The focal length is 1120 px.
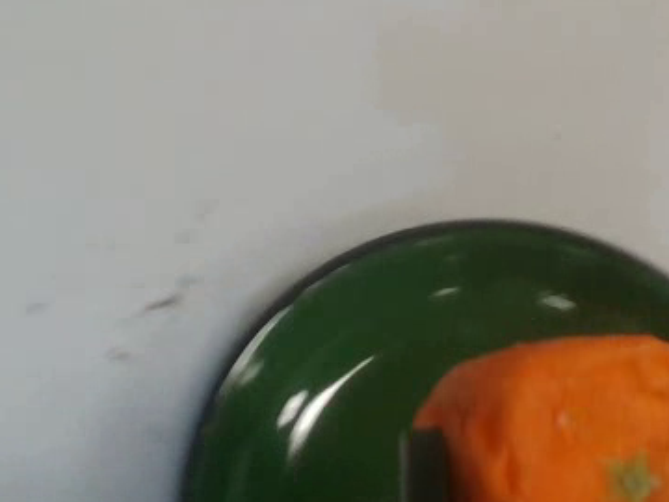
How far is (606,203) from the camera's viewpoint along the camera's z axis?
1.462ft

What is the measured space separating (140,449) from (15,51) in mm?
165

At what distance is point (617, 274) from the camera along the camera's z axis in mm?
414

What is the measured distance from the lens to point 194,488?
0.380 metres

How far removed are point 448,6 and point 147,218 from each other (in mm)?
151

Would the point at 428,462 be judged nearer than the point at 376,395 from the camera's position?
Yes

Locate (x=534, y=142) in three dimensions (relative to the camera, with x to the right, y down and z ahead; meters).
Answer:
(0.080, -0.044, 0.451)

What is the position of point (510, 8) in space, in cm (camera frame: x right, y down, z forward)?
(7.3, -10.1, 46.7)

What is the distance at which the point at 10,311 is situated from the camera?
16.68 inches

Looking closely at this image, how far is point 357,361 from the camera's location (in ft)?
1.370

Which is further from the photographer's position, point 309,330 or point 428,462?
point 309,330

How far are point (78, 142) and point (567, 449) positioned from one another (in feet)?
1.057

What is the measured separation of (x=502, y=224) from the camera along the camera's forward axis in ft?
1.348

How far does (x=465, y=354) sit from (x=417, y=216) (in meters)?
0.059

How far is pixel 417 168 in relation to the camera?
0.446 meters

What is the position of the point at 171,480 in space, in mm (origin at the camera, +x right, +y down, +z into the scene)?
(-59, 84, 409)

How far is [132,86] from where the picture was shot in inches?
17.73

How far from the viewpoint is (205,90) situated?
45.1 cm

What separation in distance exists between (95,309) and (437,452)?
282 millimetres

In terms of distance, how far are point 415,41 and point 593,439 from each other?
323 millimetres
